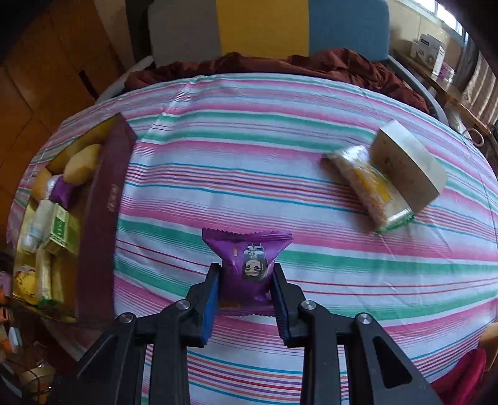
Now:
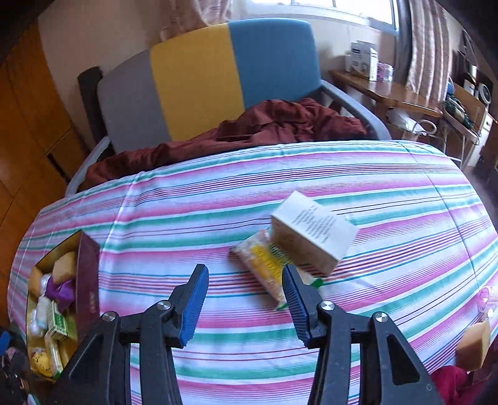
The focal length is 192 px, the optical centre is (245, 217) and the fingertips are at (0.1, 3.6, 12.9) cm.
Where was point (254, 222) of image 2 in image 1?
[344, 138]
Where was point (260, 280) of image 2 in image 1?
[359, 195]
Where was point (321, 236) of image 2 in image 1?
[424, 166]
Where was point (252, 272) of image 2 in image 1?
[351, 184]
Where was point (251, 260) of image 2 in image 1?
[353, 169]
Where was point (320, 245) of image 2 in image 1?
[425, 173]
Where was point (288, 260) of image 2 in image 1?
[390, 181]
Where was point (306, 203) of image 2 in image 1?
[407, 133]
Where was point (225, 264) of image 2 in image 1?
[316, 170]
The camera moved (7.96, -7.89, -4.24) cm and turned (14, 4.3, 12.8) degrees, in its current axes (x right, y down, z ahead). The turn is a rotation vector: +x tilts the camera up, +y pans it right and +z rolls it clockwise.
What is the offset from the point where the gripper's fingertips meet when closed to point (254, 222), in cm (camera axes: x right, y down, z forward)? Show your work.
Match in image 1: (344, 138)
Lens distortion: too large to triangulate
Depth ≈ 28.2 cm
Right of the camera = (x - centre x) × depth / focal length = (254 - 245) × 28.2 / 192 = 1.3 cm
Down from the camera = (y - centre y) × depth / focal length = (222 - 217) × 28.2 / 192 = 0.7 cm
Offset = (right, down, depth) - fingertips = (1.3, 0.7, 28.2) - (0.1, 3.6, 12.9) = (1.2, -2.9, 15.3) cm
Would closing now pinch that exact spot? no
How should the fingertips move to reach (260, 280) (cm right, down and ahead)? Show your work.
Match in image 1: (359, 195)
Lens distortion: too large to triangulate
Depth ≈ 21.6 cm
Right of the camera ≈ 1.8 cm
Down from the camera ≈ 7.4 cm
Offset = (right, down, depth) - fingertips = (1.8, 7.4, 21.6) - (0.1, 3.6, 12.9) = (1.7, 3.8, 8.7) cm
Would closing now pinch that exact spot? no
